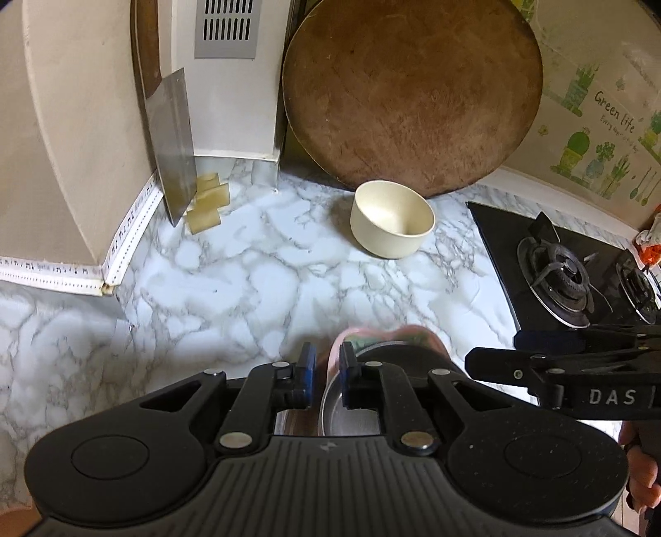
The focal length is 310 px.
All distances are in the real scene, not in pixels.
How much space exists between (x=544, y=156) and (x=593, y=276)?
0.294 m

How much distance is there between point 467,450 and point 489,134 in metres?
0.479

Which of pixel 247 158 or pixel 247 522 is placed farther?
pixel 247 158

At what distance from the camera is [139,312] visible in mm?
298

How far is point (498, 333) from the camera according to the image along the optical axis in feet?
1.206

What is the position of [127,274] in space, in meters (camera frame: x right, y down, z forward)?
(-0.209, -0.001, 0.276)

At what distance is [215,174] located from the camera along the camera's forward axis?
0.402 m

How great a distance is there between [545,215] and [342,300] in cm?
42.4

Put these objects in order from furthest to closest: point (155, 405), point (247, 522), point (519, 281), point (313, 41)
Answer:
point (519, 281) → point (313, 41) → point (155, 405) → point (247, 522)

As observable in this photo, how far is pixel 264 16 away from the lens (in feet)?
0.865

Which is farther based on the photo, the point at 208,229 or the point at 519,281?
the point at 519,281

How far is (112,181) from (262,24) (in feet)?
0.808

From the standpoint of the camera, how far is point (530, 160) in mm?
561

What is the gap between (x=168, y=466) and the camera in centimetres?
4.7

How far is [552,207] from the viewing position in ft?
2.117

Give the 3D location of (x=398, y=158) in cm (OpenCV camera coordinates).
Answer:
(10.8, -17.6, 43.6)

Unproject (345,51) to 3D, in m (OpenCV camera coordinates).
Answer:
(0.021, -0.264, 0.297)

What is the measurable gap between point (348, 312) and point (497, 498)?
1.021 ft

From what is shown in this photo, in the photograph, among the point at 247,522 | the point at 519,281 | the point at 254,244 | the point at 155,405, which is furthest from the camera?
the point at 519,281

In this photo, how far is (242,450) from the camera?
0.056m

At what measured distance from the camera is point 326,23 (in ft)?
0.869

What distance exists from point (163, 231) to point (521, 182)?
72.7cm

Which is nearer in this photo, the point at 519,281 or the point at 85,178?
the point at 85,178
